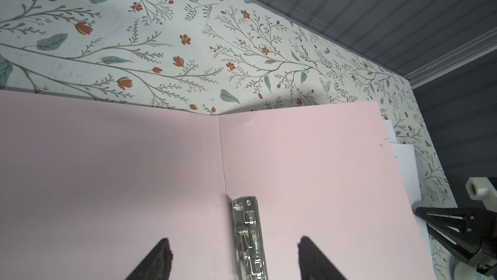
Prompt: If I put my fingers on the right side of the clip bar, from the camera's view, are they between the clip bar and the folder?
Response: no

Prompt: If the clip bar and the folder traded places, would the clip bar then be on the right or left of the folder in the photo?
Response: left

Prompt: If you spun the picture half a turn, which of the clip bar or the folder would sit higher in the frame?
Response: the clip bar

